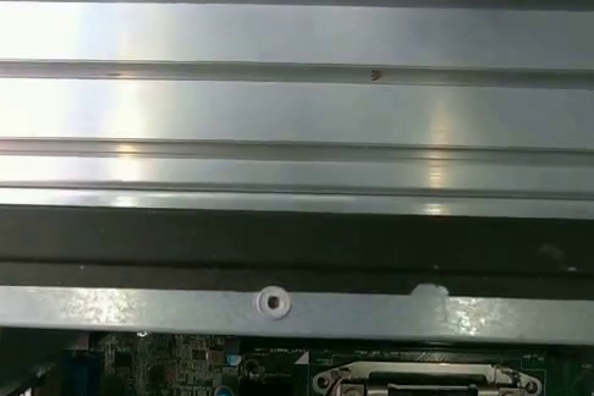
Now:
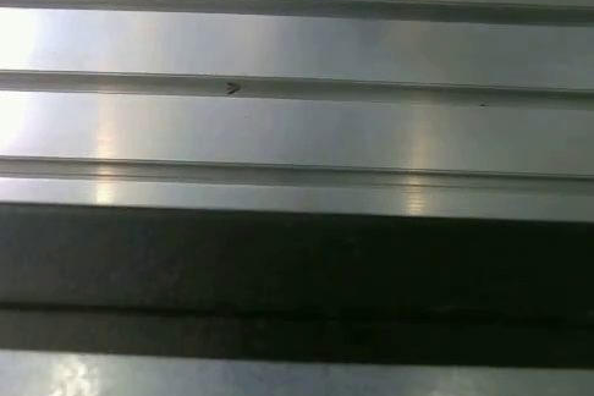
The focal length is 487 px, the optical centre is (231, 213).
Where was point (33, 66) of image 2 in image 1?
[199, 57]
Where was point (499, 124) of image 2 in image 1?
out of view
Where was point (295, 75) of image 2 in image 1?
[433, 63]
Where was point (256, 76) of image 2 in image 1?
[400, 65]
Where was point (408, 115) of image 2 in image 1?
[534, 99]
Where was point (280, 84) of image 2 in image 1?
[419, 72]
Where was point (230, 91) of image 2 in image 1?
[374, 77]
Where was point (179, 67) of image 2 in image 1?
[330, 57]
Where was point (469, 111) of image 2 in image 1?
[589, 95]
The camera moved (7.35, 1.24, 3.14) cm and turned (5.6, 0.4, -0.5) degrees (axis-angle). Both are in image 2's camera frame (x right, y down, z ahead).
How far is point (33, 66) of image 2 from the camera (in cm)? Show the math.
Same point in image 1: (199, 57)
Lens distortion: small
Without the rotation = (199, 57) rotated by (-5.6, -0.4, 0.5) degrees = (198, 108)
Shift in x = 198 - 33 = 165 px
Pixels from centre = 198 - 231 = -33 px
Depth = (focal length * move right - pixels from centre * move ahead) / shift = (487 * 7.35 - (-33) * 3.14) / 165 = (3579.45 - (-103.62)) / 165 = 3683.07 / 165 = 22.3 cm
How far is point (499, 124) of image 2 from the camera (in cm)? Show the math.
Same point in image 1: out of view, so can't triangulate
Estimated depth ≈ 22.1 cm
